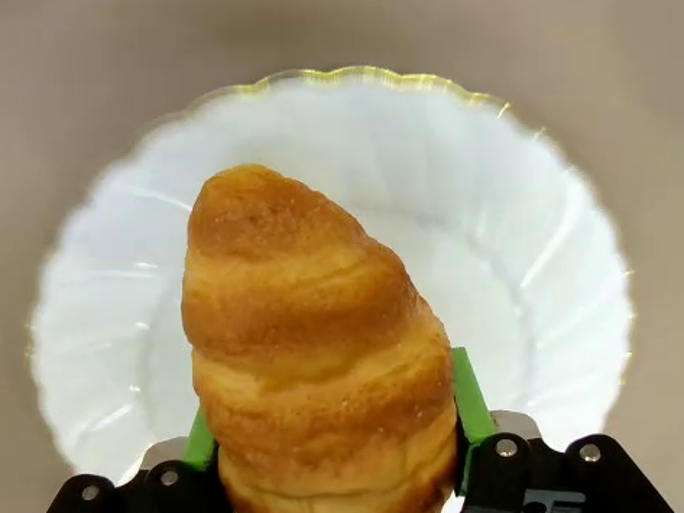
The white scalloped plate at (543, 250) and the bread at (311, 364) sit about 0.11 meters from each other.
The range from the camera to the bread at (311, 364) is 0.09 meters.
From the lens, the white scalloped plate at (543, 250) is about 0.17 meters away.
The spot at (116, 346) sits 0.17 meters from the camera.
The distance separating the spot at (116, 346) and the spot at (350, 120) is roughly 0.11 meters.
